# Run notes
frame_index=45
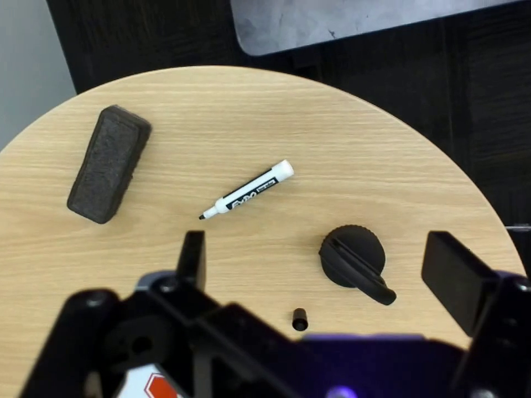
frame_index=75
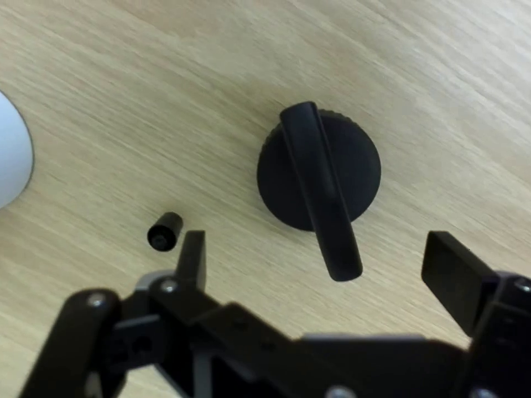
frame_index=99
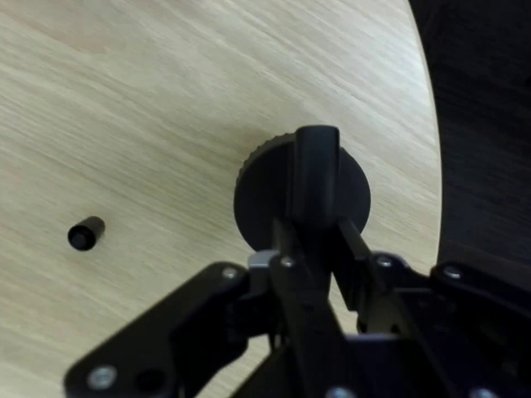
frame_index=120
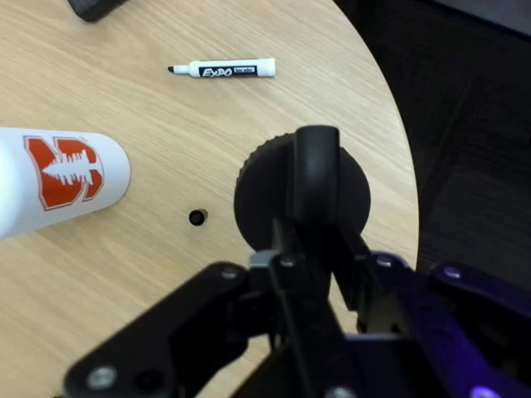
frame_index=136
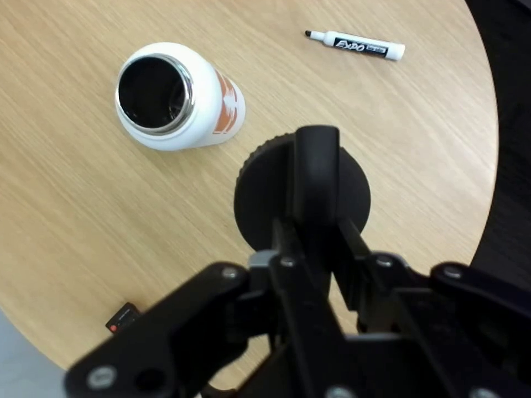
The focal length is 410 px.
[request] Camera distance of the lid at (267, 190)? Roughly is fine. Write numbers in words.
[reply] nineteen centimetres
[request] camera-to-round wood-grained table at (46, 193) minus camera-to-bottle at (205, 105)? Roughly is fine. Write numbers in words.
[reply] twenty-four centimetres
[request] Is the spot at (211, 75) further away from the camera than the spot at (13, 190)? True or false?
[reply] false
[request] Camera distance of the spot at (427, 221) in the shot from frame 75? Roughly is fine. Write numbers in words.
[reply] twenty-five centimetres
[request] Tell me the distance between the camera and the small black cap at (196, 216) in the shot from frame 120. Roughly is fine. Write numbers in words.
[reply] forty-five centimetres
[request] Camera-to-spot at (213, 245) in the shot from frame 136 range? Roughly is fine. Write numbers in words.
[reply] fifty-six centimetres
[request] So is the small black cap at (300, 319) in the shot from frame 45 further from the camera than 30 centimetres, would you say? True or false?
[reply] true
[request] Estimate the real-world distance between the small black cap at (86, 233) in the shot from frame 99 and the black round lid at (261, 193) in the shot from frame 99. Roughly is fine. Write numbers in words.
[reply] twelve centimetres
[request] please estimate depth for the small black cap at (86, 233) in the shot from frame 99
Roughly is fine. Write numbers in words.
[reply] twenty-five centimetres
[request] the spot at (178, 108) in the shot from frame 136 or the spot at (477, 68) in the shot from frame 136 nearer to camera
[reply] the spot at (178, 108) in the shot from frame 136
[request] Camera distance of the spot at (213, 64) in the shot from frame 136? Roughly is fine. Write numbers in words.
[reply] fifty-two centimetres
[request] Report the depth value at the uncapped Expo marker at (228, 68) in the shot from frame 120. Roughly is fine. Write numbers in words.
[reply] forty-three centimetres
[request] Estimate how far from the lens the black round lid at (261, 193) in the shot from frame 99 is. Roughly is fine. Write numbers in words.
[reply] twenty centimetres
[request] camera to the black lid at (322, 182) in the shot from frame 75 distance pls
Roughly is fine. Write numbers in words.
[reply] nineteen centimetres
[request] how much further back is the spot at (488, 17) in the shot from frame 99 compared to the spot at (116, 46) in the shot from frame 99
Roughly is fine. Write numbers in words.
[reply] seventy-four centimetres
